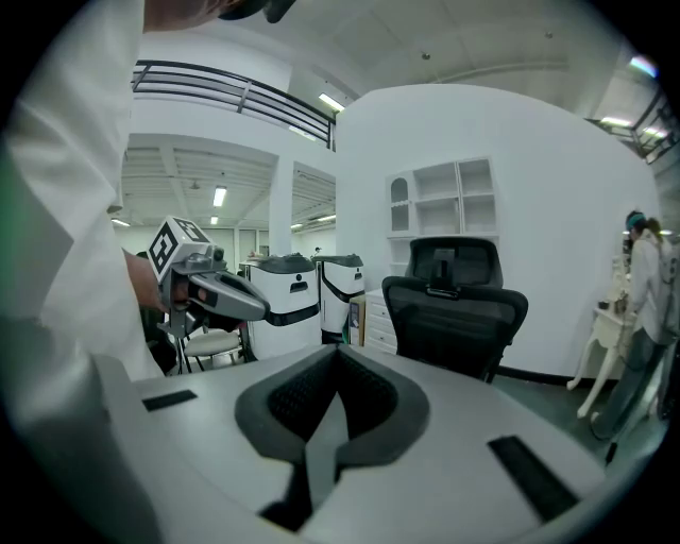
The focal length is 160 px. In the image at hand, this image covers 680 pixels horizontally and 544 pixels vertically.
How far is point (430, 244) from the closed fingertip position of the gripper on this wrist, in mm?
522

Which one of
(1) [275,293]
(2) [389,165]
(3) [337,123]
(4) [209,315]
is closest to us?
(4) [209,315]

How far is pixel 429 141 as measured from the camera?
128.7cm

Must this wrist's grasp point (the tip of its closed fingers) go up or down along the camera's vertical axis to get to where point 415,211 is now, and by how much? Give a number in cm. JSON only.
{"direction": "up", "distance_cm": 56.9}

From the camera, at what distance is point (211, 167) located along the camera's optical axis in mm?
2066

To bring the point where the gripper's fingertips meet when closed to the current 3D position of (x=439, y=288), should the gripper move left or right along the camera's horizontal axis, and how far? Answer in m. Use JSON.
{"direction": "right", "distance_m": 0.305}

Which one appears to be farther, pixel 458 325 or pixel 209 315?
pixel 458 325

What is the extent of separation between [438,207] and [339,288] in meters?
1.28

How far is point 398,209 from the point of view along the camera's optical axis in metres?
1.51

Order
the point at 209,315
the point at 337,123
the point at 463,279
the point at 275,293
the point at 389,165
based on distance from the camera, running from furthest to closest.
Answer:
the point at 337,123 → the point at 389,165 → the point at 275,293 → the point at 463,279 → the point at 209,315

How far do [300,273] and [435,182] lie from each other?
153.1 centimetres

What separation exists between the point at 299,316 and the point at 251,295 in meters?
1.14

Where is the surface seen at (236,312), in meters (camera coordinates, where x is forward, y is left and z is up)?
(0.159, 0.118, -0.052)

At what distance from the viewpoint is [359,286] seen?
1.88 metres

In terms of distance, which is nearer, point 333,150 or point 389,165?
point 389,165

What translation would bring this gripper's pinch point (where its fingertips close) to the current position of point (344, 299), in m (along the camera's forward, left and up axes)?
(1.603, -0.048, -0.298)

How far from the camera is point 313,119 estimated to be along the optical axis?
226.0 centimetres

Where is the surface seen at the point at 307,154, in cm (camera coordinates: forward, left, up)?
(207.4, 49.4, 165.9)

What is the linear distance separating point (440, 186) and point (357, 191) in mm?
1114

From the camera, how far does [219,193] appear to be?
2.57 m

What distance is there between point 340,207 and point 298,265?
1.48m

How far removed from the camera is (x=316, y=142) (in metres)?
2.15

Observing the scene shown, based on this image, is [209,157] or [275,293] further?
[209,157]

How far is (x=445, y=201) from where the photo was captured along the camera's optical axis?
3.915 ft

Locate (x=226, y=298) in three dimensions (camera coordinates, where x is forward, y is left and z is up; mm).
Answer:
(155, 126, -35)

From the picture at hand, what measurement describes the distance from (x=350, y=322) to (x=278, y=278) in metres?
0.84

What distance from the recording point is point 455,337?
466 mm
